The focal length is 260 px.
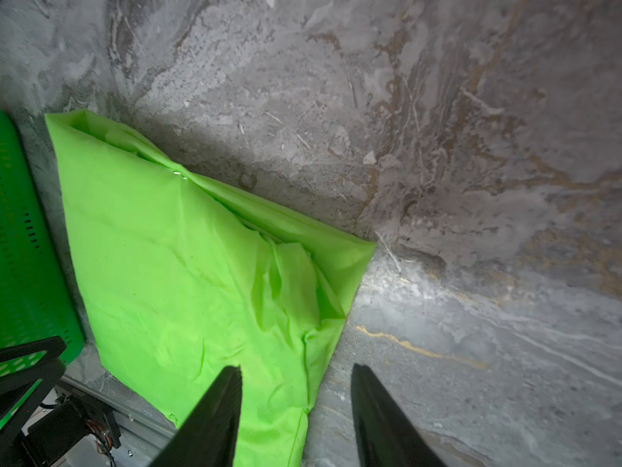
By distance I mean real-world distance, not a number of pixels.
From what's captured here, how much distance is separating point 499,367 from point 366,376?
8.4 cm

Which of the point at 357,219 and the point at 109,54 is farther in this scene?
the point at 109,54

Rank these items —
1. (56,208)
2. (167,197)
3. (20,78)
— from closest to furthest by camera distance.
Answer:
(167,197) → (20,78) → (56,208)

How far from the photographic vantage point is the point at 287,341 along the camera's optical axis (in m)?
0.118

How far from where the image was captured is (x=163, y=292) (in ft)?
0.549

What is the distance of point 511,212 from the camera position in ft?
0.358

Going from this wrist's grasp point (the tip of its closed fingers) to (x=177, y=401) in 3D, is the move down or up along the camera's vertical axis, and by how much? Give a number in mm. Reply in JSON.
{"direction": "down", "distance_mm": 84}

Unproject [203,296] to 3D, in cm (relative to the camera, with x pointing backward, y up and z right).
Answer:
(-15.2, -3.5, -6.4)

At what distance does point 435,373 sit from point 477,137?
112 millimetres

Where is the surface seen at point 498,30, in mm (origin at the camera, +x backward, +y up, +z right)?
(-96, 68, 67)

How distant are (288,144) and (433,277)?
0.323 ft

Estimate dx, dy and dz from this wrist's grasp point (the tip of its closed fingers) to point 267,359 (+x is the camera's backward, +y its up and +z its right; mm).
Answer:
(-48, -15, -22)

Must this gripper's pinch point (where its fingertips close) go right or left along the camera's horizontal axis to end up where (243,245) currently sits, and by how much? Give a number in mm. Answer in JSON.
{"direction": "left", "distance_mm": 31}

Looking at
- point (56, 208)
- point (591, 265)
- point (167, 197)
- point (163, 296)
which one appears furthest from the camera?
point (56, 208)

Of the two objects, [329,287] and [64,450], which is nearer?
[329,287]

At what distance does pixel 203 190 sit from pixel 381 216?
0.096 meters

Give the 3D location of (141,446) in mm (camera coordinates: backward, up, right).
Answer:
(-370, -287, -245)

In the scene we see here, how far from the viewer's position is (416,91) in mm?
111

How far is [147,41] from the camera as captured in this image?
166mm

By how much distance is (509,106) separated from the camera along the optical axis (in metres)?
0.100

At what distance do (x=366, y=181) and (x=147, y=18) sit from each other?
169 mm

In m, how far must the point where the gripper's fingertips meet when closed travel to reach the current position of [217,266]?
0.071

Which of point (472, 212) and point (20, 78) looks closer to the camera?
point (472, 212)

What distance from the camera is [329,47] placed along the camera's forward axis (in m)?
0.121

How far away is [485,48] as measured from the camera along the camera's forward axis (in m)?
0.098

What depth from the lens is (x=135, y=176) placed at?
0.148m

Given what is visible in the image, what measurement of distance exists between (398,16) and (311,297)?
11.5 cm
